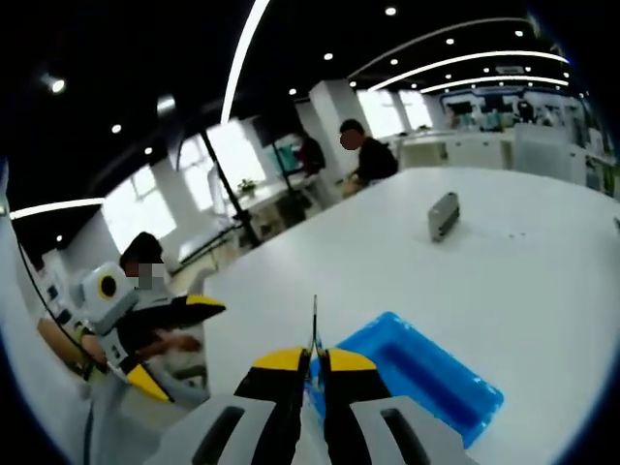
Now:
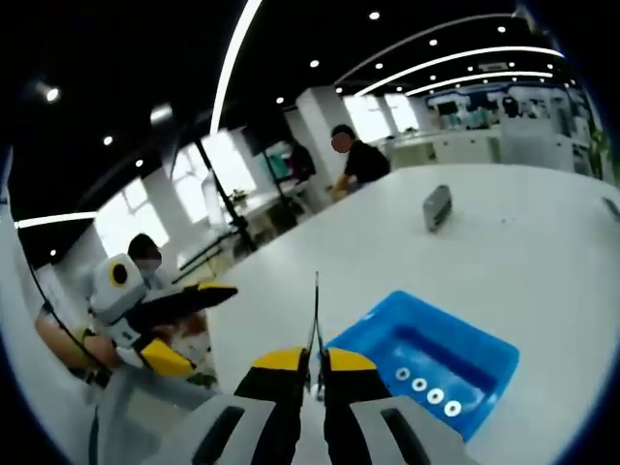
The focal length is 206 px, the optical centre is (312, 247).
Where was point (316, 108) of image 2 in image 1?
[329, 101]
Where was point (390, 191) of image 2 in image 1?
[397, 194]
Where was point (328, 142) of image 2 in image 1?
[338, 138]
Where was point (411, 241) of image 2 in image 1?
[413, 251]
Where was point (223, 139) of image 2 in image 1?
[233, 128]
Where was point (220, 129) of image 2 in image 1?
[231, 118]
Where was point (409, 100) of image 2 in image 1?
[423, 97]
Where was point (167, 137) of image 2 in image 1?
[171, 128]
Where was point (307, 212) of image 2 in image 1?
[315, 206]
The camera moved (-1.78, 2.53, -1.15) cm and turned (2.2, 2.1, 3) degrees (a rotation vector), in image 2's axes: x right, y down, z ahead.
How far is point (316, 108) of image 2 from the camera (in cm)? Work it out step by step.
Match in image 1: (329, 101)
Lens distortion: too large to triangulate
Depth by eye: about 305.8 cm
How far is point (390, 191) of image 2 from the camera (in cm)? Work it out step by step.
Match in image 1: (397, 194)
Lens distortion: too large to triangulate
Depth by eye: about 75.9 cm
